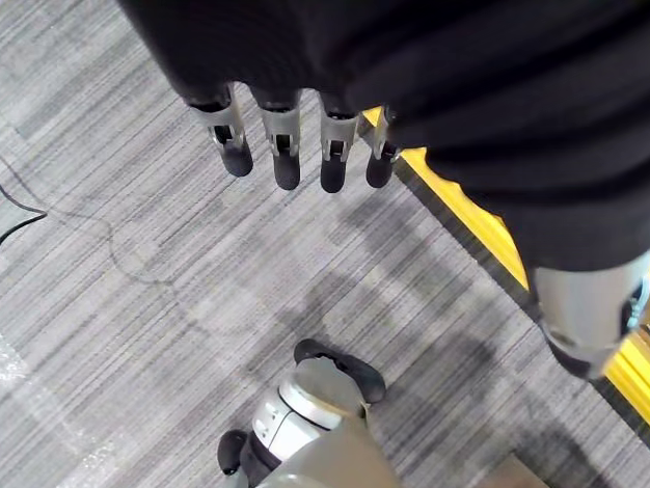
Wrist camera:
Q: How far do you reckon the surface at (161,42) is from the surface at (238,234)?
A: 55.0 centimeters
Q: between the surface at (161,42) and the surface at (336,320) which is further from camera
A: the surface at (336,320)
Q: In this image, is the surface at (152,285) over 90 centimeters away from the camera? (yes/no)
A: no
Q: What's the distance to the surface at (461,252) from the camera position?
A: 61.0 centimeters
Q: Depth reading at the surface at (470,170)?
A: 7.6 centimeters
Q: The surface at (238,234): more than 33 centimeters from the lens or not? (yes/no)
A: yes
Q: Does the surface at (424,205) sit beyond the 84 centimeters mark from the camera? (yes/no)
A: no
